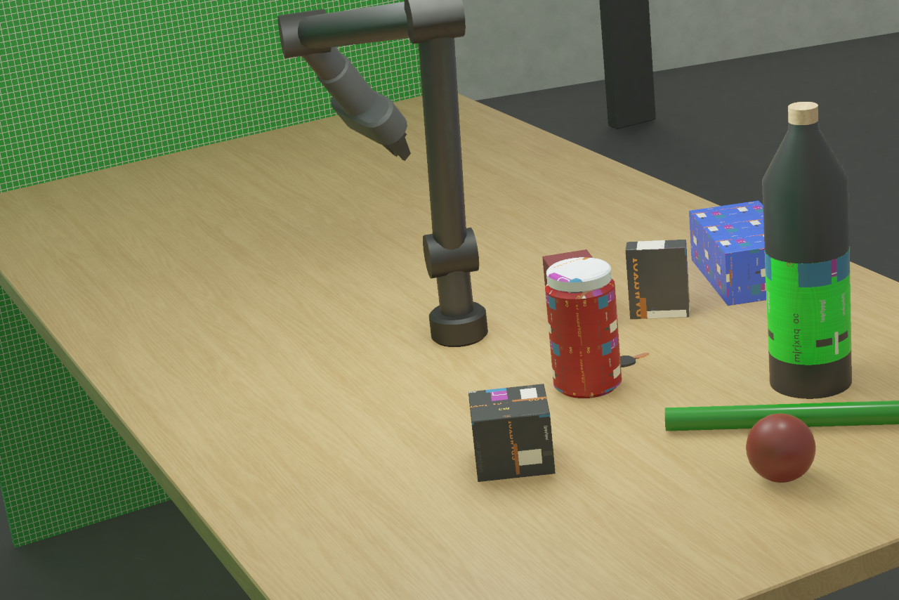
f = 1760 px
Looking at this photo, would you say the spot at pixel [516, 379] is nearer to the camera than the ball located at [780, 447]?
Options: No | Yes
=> No
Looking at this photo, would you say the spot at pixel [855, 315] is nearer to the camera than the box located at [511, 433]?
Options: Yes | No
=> No
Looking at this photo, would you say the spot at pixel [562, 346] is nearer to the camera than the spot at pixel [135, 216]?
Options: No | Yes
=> Yes
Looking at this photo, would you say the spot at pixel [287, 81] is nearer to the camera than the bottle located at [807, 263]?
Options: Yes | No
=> No
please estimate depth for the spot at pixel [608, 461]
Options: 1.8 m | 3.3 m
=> 1.8 m
